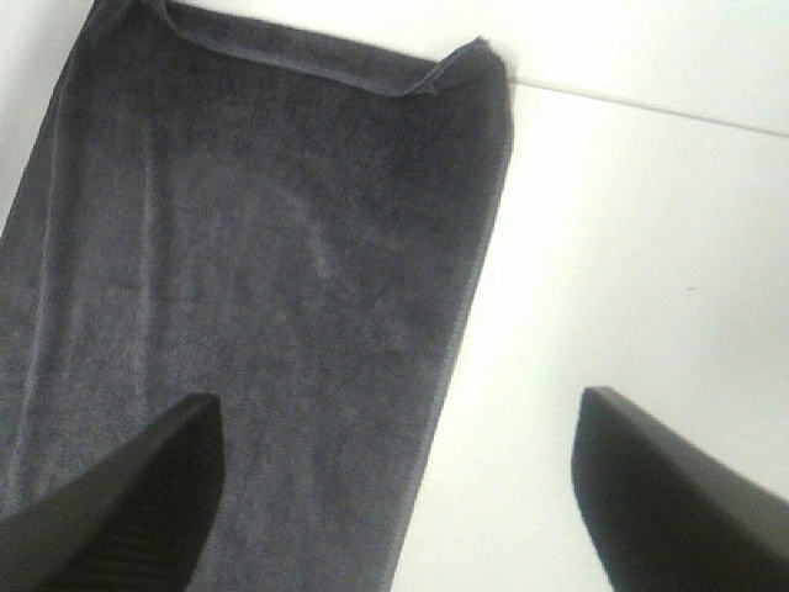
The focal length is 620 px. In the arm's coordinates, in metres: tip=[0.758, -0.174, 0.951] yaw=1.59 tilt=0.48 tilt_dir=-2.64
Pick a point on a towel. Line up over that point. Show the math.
Towel: at (248, 273)
Going straight down, the gripper lands at: (481, 352)
Offset right in the image ~ -0.142 m
Offset up in the image ~ 0.046 m
Image right, in the arm's axes = (cos(yaw), sin(yaw)) = (cos(1.59), sin(1.59)) = (-0.019, 1.000)
Image up, in the arm's axes = (-sin(yaw), cos(yaw)) = (-1.000, -0.019)
Move = offset right * image right + offset up * image up = -0.142 * (-0.019, 1.000) + 0.046 * (-1.000, -0.019) = (-0.043, -0.143) m
Target = tip + move = (0.758, -0.174) + (-0.043, -0.143) = (0.715, -0.317) m
Length of the move = sqrt((-0.043)**2 + (-0.143)**2) = 0.149 m
Lined up to begin with (within 0.02 m)? 0.149 >= 0.02, so no
